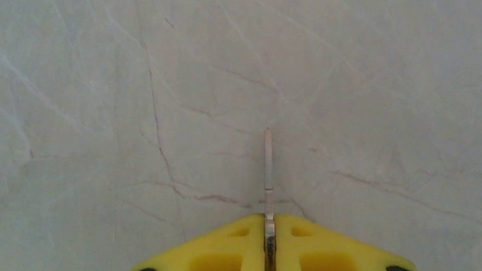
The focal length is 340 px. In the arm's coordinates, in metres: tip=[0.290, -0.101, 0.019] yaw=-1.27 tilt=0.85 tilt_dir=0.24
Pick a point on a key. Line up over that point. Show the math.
Key: pixel (268, 174)
Spot straight below the gripper: (268, 234)
Gap right in the picture ≈ 0.000 m
Gap up in the picture ≈ 0.017 m
Picture right, in the arm's axes = (cos(yaw), sin(yaw)) = (cos(-1.27), sin(-1.27)) = (0.296, -0.955)
Picture up, in the arm's axes = (-sin(yaw), cos(yaw)) = (0.955, 0.296)
Move = gap right × picture right + gap up × picture up = 0.000 × (0.296, -0.955) + 0.017 × (0.955, 0.296) = (0.016, 0.005) m
New position = tip + move = (0.290, -0.101) + (0.016, 0.005) = (0.306, -0.096) m
Length of the move = √(0.016² + 0.005²) = 0.017 m
Lined up to begin with (within 0.02 m)? 0.017 < 0.02, so yes
